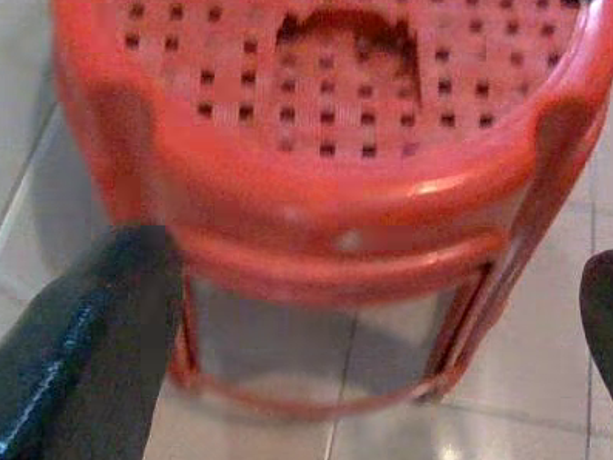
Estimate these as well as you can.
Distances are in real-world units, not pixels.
Can you measure point (484,227) to point (144,20)?
=> ~18.9 centimetres
From the camera, how far is point (240,82)?
=> ~28.4 centimetres
What distance separates point (484,227) from the camera?
=> ~30.7 centimetres
What's the distance to point (420,223) from the camera position?
=> ~28.1 centimetres
What's the z-distance of point (213,241) from the camera?
=> ~30.4 centimetres
the depth at point (93,42)?
=> ~28.9 centimetres
Estimate depth: point (144,20).
=> ~29.4 centimetres
Let me know whether point (490,198) is farther from the camera than 60 centimetres.
=> nope
